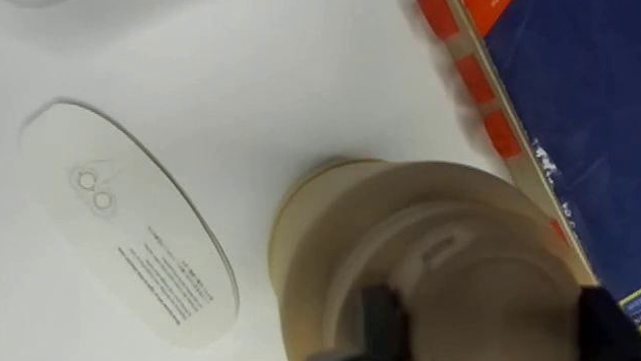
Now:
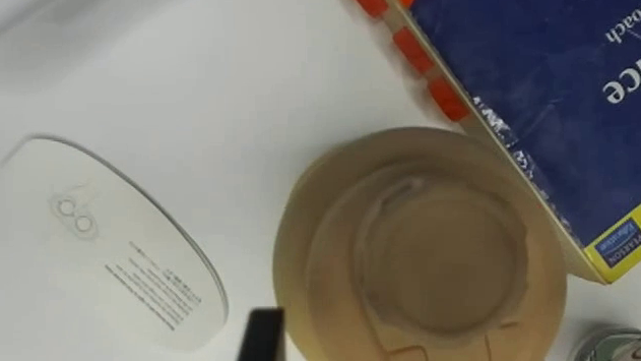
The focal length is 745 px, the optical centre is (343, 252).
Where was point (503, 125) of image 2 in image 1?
[555, 170]
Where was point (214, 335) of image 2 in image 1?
[221, 335]
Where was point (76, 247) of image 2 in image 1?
[89, 223]
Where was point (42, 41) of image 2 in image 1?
[88, 1]
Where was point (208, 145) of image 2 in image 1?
[246, 139]
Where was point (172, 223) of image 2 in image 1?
[195, 213]
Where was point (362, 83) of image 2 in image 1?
[412, 102]
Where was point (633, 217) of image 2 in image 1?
out of view
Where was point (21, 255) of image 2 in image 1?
[29, 223]
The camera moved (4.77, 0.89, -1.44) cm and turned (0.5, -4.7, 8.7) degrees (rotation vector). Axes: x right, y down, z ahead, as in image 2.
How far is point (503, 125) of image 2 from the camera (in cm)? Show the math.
Same point in image 1: (555, 170)
Lens distortion: small
Without the rotation = (555, 170) rotated by (-0.5, 4.7, -8.7) degrees = (607, 138)
Shift in x = 607 - 503 = 104 px
Pixels from centre = 607 - 343 = 264 px
Depth = (focal length × move right - pixels from centre × move ahead) / shift = (745 × 4.77 - 264 × (-1.44)) / 104 = (3553.65 - (-380.16)) / 104 = 3933.81 / 104 = 37.8 cm
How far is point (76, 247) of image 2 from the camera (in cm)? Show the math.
Same point in image 1: (89, 223)
Lens distortion: small
Without the rotation = (89, 223) rotated by (-0.5, 4.7, -8.7) degrees = (154, 263)
Shift in x = 154 - 76 = 78 px
Pixels from centre = 154 - 343 = -189 px
Depth = (focal length × move right - pixels from centre × move ahead) / shift = (745 × 4.77 - (-189) × (-1.44)) / 78 = (3553.65 - 272.16) / 78 = 3281.49 / 78 = 42.1 cm
